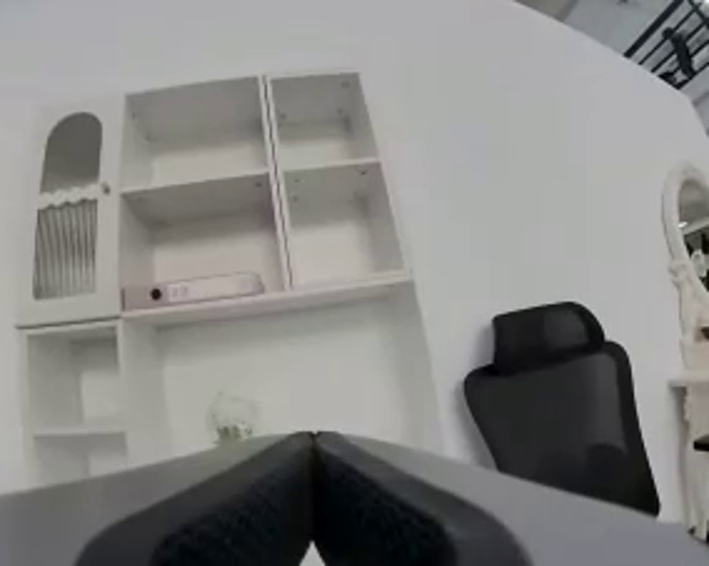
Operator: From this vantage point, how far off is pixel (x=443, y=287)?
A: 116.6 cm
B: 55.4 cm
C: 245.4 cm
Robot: A
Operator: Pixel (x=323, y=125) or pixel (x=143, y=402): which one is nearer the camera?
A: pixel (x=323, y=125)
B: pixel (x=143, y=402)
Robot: B
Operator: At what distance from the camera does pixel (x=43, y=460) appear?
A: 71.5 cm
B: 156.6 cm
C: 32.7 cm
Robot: A
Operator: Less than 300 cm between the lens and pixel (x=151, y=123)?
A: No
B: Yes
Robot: B
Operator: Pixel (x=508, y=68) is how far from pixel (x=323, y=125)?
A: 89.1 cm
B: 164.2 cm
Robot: A
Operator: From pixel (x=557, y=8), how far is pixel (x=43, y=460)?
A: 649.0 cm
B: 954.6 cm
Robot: A
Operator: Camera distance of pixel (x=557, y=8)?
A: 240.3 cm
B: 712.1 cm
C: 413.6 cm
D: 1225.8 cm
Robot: C
